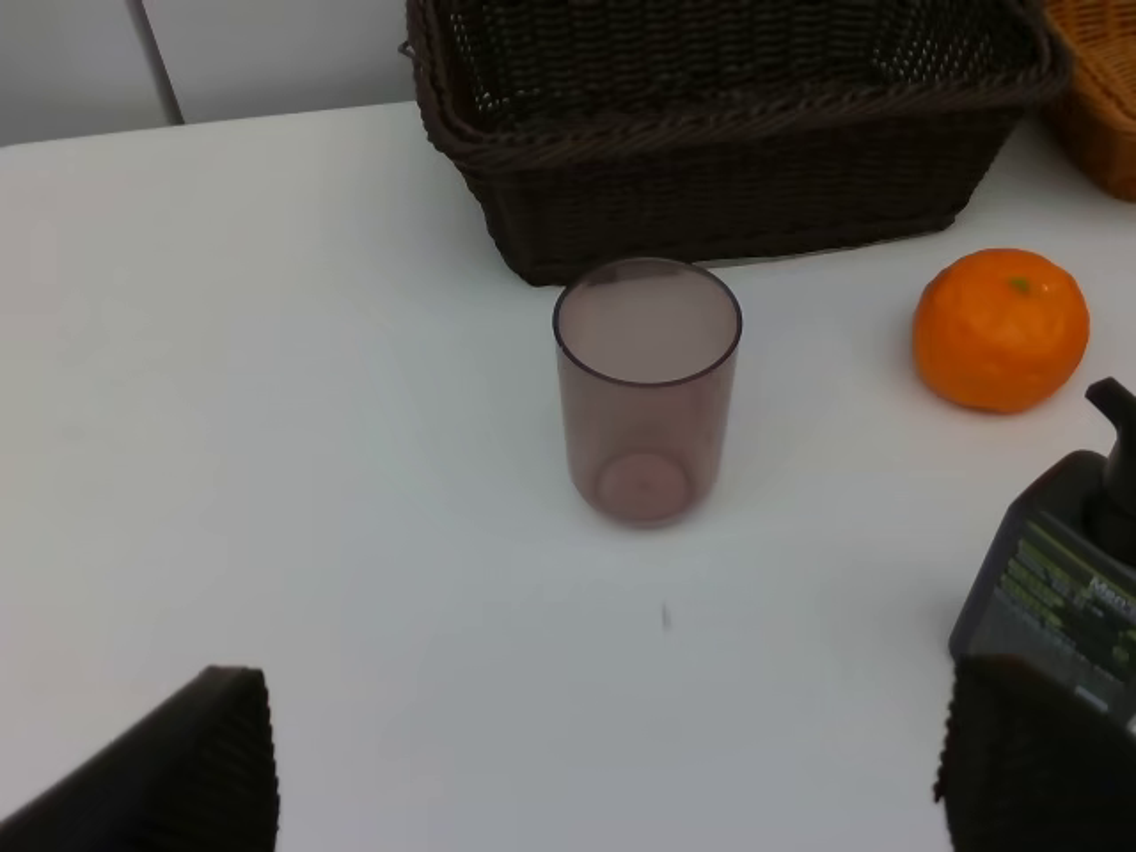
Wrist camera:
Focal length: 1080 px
Question: What would the upright pinkish cup measure tip to tip?
Answer: About 112 mm

Question: Could you tell me the width of the upright pinkish cup?
Answer: About 64 mm

Question: As seen in the photo, which lies farther from the camera: the upright pinkish cup or the table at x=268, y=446?
Answer: The table

